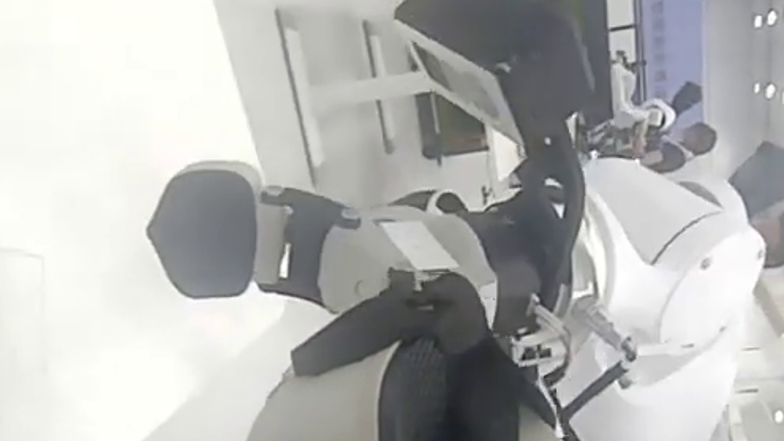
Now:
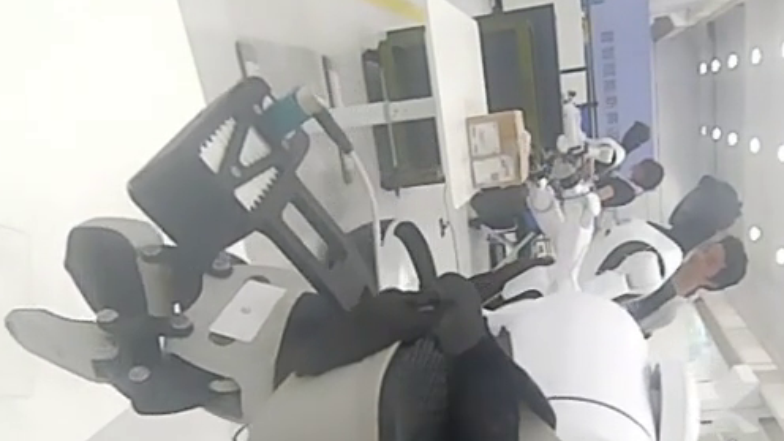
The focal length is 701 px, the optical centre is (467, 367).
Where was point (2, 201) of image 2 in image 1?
[17, 216]
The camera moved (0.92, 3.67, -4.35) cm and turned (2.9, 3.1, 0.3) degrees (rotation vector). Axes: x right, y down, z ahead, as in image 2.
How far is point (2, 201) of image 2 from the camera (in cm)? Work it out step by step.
In image 1: (17, 216)
Lens distortion: small
Corrected for the turn = (17, 216) rotated by (-2.9, -3.1, -0.3) degrees = (-35, 250)
Parallax in y = 250 - 201 = 49 px
Pixels from centre = 250 - 367 = -117 px
Depth = (focal length × move down - pixels from centre × move ahead) / parallax = (701 × 3.67 - (-117) × (-4.35)) / 49 = (2572.67 - 508.95) / 49 = 2063.72 / 49 = 42.1 cm
